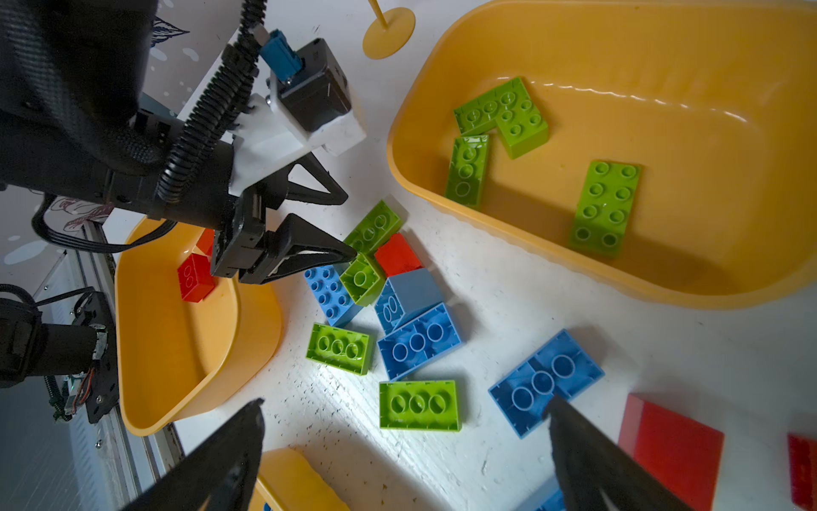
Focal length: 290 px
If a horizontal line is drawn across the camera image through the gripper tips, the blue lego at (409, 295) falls above it.
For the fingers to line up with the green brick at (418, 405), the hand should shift 1 centimeter to the right.
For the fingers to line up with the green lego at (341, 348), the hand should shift 6 centimeters to the left.
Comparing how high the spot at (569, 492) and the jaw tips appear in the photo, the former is lower.
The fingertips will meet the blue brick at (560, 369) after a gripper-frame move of 10 centimeters to the right, 6 centimeters down and 7 centimeters forward.
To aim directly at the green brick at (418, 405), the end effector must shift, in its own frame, down.
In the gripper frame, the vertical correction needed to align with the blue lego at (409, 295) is 4 centimeters down.
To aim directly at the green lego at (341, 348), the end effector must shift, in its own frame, down.
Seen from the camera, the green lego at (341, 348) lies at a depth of 26 centimeters.
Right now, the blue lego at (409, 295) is 13 centimeters from the gripper tips.
